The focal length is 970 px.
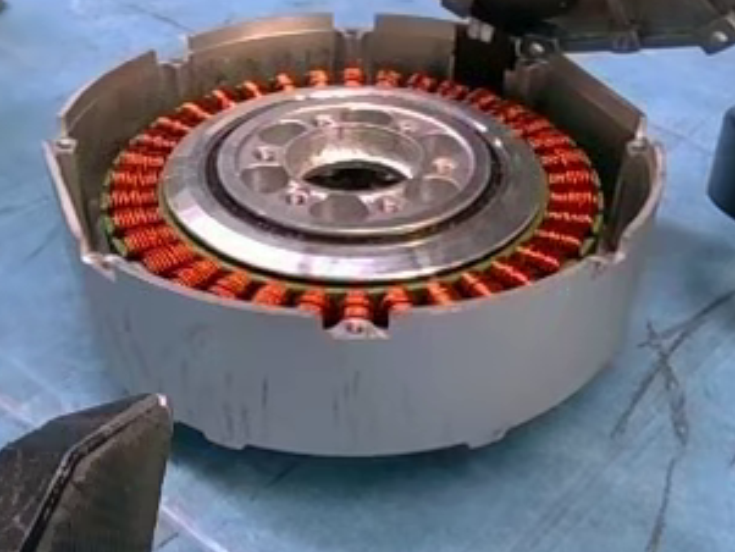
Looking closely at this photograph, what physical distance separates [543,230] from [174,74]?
7.7 centimetres

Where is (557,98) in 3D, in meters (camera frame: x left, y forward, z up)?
(-0.034, 0.177, 0.032)

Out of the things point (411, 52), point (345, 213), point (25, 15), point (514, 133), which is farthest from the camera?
point (25, 15)

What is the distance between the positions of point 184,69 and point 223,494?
0.275 ft

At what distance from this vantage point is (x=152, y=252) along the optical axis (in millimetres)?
140

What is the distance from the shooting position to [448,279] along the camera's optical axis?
0.447ft

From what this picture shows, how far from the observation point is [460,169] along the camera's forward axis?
0.509ft

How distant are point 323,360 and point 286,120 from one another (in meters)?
0.061

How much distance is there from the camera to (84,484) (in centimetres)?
7.6

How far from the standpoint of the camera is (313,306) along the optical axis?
0.428ft

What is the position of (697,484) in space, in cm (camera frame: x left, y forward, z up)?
(-4.7, 13.5, -3.0)

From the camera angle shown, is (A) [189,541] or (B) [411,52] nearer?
(A) [189,541]

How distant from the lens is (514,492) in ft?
0.442

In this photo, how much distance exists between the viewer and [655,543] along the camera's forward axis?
0.127m

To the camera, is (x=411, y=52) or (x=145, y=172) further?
(x=411, y=52)

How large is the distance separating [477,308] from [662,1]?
0.074 metres

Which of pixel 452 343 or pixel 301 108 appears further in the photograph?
pixel 301 108

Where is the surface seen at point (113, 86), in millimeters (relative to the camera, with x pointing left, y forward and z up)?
(43, 168, 32)

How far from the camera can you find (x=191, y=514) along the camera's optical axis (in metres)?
0.132

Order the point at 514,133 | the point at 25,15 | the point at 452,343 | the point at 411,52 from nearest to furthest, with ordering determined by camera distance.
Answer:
the point at 452,343 < the point at 514,133 < the point at 411,52 < the point at 25,15

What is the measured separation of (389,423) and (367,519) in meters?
0.016

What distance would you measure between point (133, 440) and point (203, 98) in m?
0.104

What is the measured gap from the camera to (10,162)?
0.213 m
